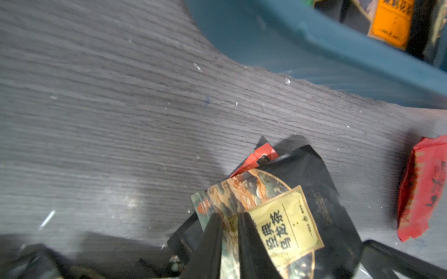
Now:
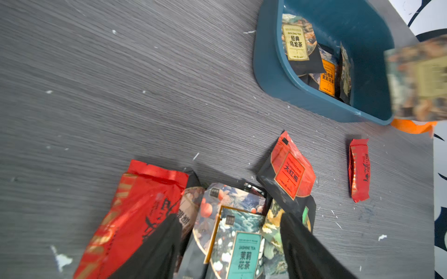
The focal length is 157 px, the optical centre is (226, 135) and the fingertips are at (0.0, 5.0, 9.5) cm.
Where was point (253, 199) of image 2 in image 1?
out of view
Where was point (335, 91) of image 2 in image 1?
[411, 35]
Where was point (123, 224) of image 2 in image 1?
out of view
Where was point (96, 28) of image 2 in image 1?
out of view
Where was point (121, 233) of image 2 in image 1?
out of view
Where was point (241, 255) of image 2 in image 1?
out of view
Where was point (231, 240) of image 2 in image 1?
out of view
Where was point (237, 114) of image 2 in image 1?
[149, 113]
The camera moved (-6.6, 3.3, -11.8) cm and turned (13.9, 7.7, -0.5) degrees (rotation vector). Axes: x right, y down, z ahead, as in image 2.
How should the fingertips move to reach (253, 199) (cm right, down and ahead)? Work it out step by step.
Match in image 1: out of view, so can't triangulate
Depth by eye ≈ 17.7 cm
Right of the camera ≈ 3.1 cm
Down from the camera ≈ 6.9 cm
Offset = (right, down, depth) − fingertips = (3.1, 6.9, 17.7) − (0.0, 5.0, 9.5) = (3.1, 1.9, 8.2) cm
Between the fingers? no
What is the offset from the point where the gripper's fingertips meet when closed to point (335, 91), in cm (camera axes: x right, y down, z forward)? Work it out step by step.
Match in image 1: (411, 35)
Lens distortion: small
With the camera's turn undone = (411, 35) rotated by (-13.9, -7.7, 0.5) degrees = (353, 92)
Disparity in x = 353 − 335 = 18 px
Pixels from centre = 353 − 226 = 127 px
Depth = (focal length × move right − pixels from centre × move ahead) / disparity = (157 × (-6.6) − 127 × (-11.8)) / 18 = (-1036.2 − (-1498.6)) / 18 = 462.4 / 18 = 25.7 cm
Right of the camera ≈ 18.0 cm
Down from the camera ≈ -6.8 cm
Offset = (right, down, depth) − fingertips = (18.0, -6.8, 25.7) − (0.0, 5.0, 9.5) = (18.0, -11.8, 16.2) cm
Between the fingers? no
